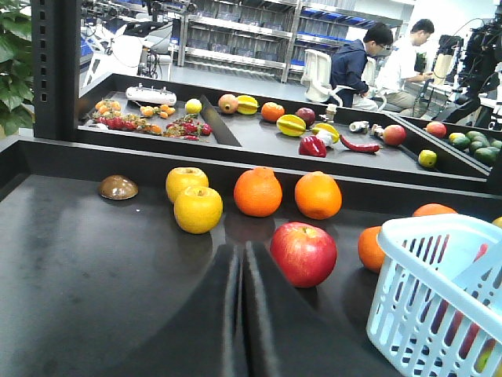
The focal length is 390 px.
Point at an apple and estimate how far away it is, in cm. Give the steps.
Location: (302, 249)
Edge pixels: (286, 223), (324, 280)
Size in the image = √((324 − 286)² + (280 − 223)²) = 69 px
Actual size ≈ 9.6 cm
Distance = focal length × actual size ÷ size in the image = 390 × 9.6 ÷ 69 = 54.3 cm
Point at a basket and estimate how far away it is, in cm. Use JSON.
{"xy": [431, 280], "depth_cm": 38.4}
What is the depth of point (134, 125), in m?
1.125
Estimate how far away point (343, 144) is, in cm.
131.5
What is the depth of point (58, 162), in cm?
76.1
